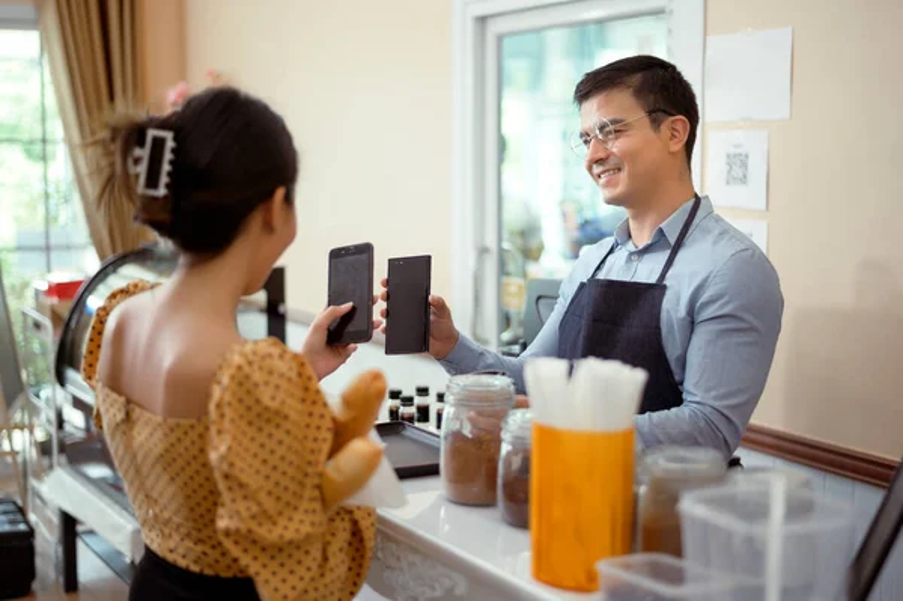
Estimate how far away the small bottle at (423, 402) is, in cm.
258.4
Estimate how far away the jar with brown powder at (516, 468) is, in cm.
173.6
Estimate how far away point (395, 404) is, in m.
2.521
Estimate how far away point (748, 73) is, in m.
3.121
